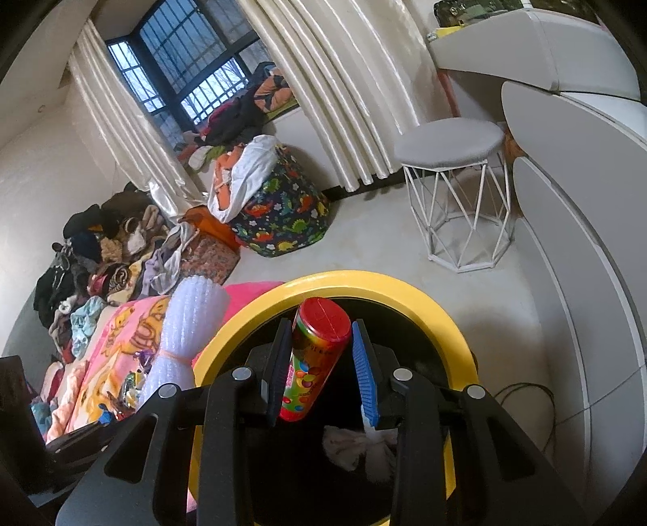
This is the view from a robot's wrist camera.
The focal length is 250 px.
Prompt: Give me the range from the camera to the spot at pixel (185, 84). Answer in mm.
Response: 1715

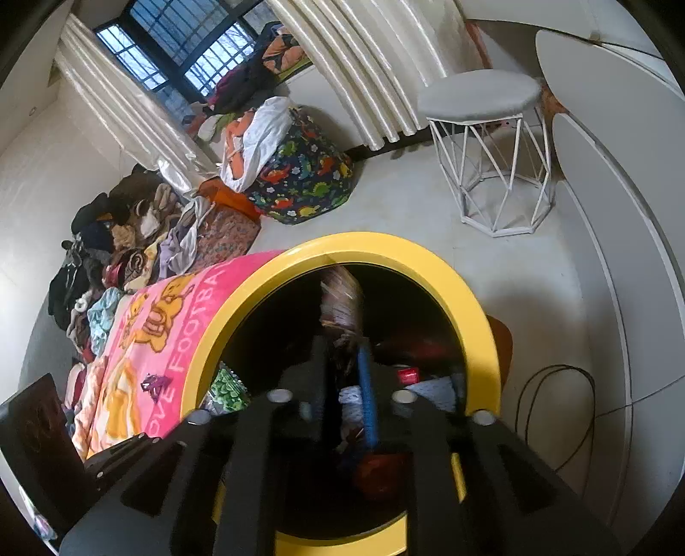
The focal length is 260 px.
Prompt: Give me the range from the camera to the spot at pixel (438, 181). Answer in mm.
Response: 1014

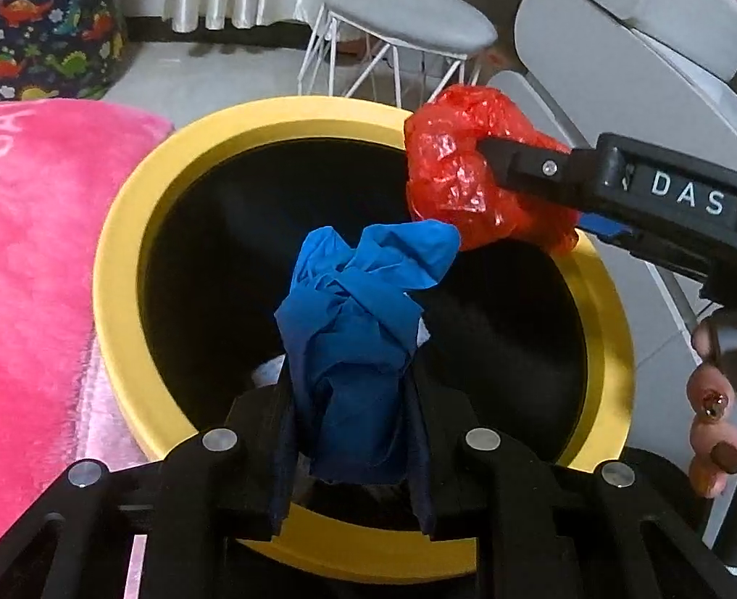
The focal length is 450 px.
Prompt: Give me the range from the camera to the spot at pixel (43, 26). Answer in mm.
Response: 677

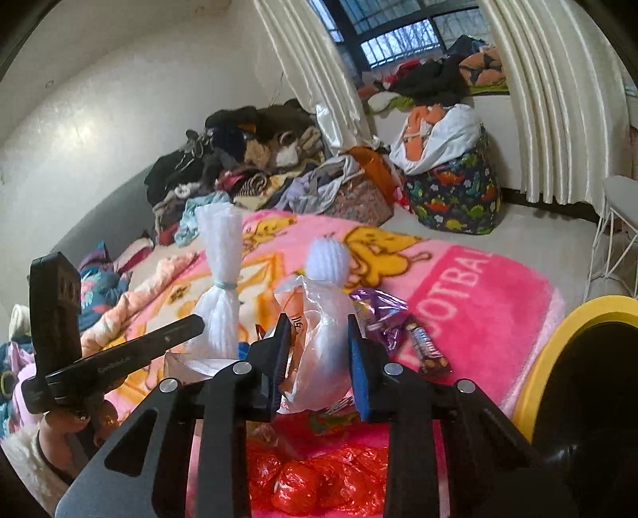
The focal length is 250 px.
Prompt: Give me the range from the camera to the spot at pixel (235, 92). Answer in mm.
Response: 2023

